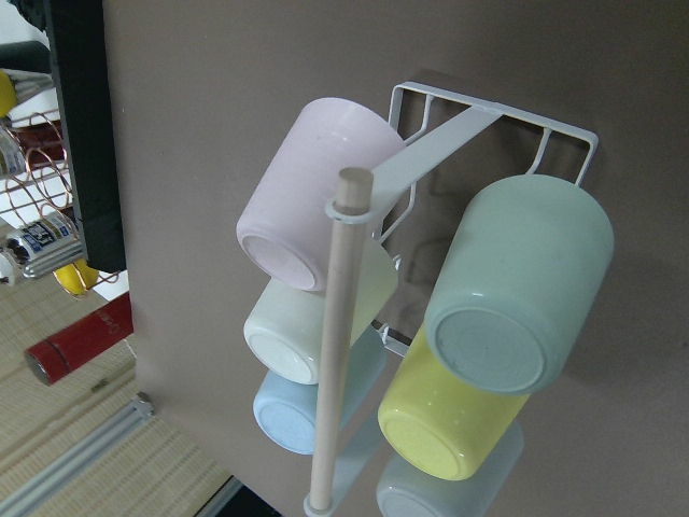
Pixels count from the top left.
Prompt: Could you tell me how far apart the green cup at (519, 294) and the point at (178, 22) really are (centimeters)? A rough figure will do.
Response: 39 cm.

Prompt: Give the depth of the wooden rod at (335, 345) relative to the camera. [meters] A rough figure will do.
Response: 0.23 m.

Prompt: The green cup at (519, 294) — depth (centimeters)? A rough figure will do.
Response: 19 cm.

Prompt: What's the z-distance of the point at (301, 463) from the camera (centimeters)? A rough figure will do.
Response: 67 cm.

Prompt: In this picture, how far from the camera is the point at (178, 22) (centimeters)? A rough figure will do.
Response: 43 cm.

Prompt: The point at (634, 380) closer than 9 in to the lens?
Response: No.

